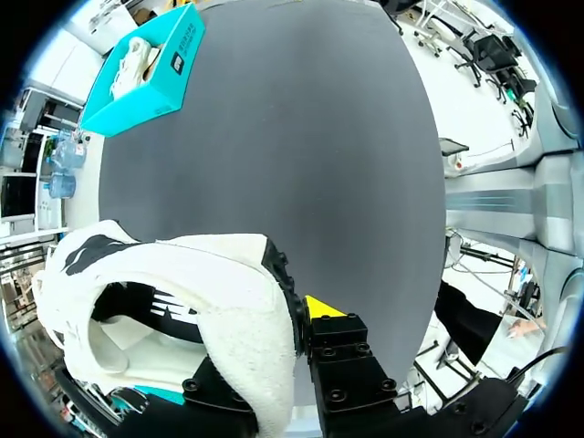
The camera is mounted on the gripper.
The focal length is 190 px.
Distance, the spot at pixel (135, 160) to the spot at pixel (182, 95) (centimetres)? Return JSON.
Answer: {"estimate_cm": 20.2}
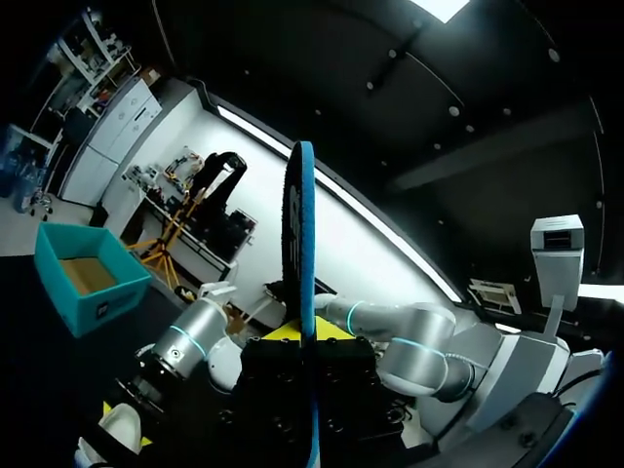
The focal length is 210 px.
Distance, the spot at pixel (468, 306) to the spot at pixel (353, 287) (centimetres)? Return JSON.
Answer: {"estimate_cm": 293.3}
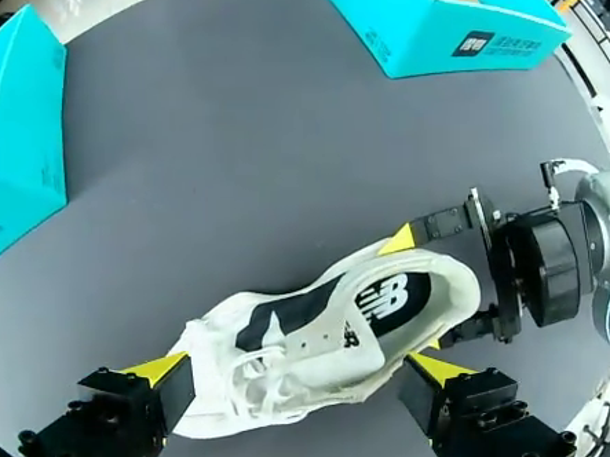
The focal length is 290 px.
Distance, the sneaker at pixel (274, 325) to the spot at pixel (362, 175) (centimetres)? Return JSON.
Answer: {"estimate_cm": 17.6}
